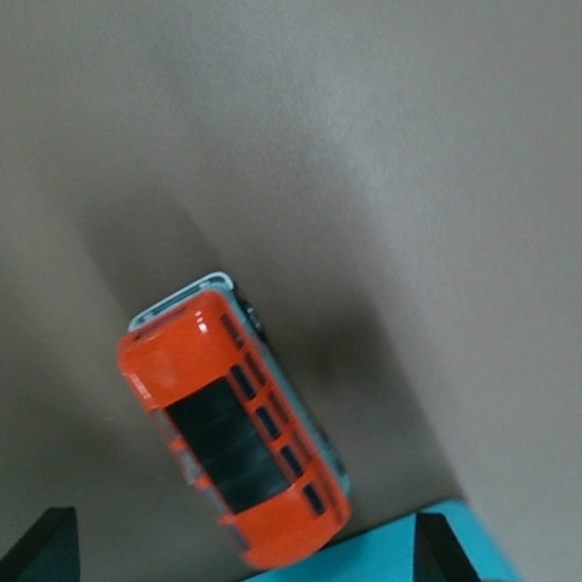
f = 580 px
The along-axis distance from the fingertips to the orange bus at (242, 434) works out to 5 cm.
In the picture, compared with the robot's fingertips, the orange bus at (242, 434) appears higher.
